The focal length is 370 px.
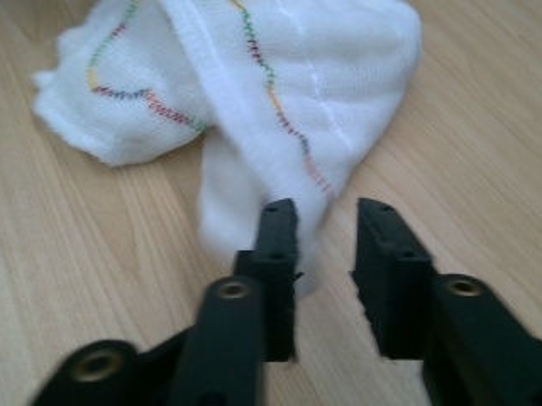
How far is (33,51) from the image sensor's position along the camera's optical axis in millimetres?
196

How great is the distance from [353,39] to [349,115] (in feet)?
0.11

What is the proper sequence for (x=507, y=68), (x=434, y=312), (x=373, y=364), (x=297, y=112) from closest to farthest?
(x=434, y=312) < (x=373, y=364) < (x=297, y=112) < (x=507, y=68)

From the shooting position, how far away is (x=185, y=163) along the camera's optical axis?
171 mm

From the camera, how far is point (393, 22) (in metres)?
0.17

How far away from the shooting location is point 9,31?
0.20 metres

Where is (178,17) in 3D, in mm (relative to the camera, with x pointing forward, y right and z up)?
(142, -35, 71)

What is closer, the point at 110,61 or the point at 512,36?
the point at 110,61

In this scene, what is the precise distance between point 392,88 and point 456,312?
0.470ft

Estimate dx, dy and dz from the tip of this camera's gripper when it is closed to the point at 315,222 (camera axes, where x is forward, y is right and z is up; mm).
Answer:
(32, 2, -1)

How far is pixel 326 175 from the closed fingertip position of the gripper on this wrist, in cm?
4.9

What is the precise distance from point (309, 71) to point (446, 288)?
119mm

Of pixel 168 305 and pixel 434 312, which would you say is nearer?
pixel 434 312

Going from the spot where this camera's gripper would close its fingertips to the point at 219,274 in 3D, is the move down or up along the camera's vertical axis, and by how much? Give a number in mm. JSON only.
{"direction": "down", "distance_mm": 22}

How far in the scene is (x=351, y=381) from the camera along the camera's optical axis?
0.435ft

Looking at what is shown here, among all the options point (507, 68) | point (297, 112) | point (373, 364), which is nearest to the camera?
point (373, 364)

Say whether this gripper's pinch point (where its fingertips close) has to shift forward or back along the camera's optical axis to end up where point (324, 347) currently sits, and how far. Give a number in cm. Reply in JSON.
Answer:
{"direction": "forward", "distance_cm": 2.6}

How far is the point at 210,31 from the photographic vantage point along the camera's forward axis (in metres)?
0.14

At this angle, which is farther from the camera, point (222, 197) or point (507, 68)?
point (507, 68)

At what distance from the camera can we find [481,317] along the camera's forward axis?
60 mm

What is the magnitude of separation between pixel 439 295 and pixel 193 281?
0.10 meters

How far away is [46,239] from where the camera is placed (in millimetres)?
148

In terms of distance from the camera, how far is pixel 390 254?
0.07 metres

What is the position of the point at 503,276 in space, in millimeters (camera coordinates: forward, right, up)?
(159, 105, -33)

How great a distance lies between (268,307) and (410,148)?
147mm

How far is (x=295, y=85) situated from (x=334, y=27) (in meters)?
0.03

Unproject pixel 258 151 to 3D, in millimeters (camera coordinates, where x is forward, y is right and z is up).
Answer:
(131, -4, 18)
